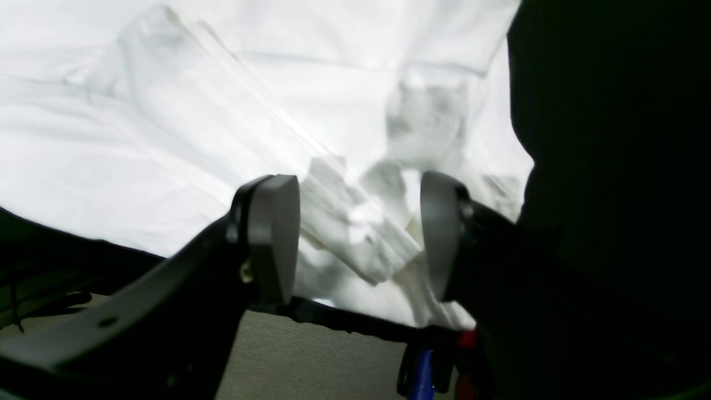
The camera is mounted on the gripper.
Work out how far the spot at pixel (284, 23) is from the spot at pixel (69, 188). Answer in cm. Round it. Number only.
16
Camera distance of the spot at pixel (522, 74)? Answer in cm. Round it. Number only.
18
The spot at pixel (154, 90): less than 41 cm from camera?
yes
